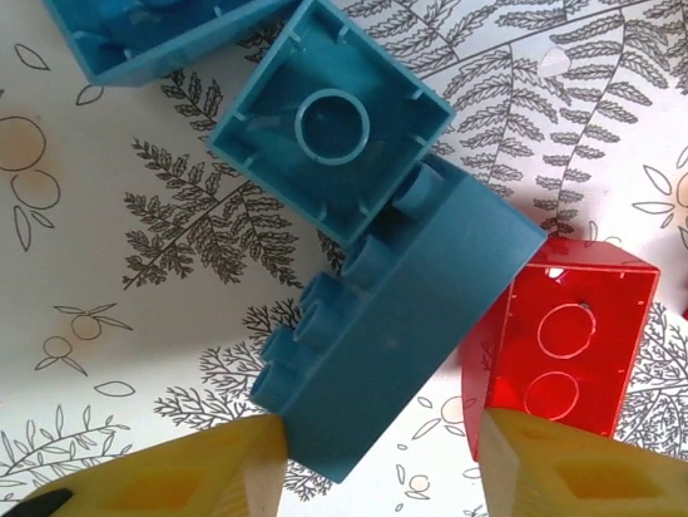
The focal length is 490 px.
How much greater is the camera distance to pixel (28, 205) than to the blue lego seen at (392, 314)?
about 2.4 cm
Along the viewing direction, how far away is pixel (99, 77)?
about 8.0 cm
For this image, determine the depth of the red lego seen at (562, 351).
about 10.1 cm
